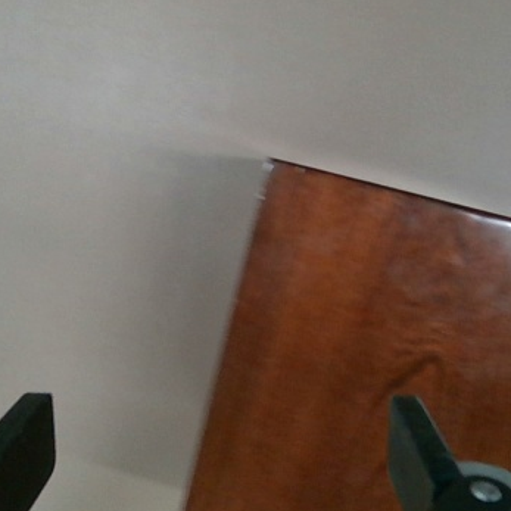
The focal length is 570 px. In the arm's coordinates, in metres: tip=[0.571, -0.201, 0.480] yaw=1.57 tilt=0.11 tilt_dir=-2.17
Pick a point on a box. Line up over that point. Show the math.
Box: pixel (399, 351)
Where the gripper would land: (275, 280)
Gap right in the picture ≈ 0.093 m
Gap up in the picture ≈ -0.054 m
Picture right, in the arm's axes = (cos(yaw), sin(yaw)) = (cos(1.57), sin(1.57)) = (0.001, 1.000)
Picture up, in the arm's axes = (-sin(yaw), cos(yaw)) = (-1.000, 0.001)
Move = gap right × picture right + gap up × picture up = 0.093 × (0.001, 1.000) + (-0.054) × (-1.000, 0.001) = (0.054, 0.093) m
Target = tip + move = (0.571, -0.201) + (0.054, 0.093) = (0.625, -0.108) m
Length of the move = √(0.054² + 0.093²) = 0.108 m
Lined up before the move (within 0.02 m)? 0.108 ≥ 0.02, so no
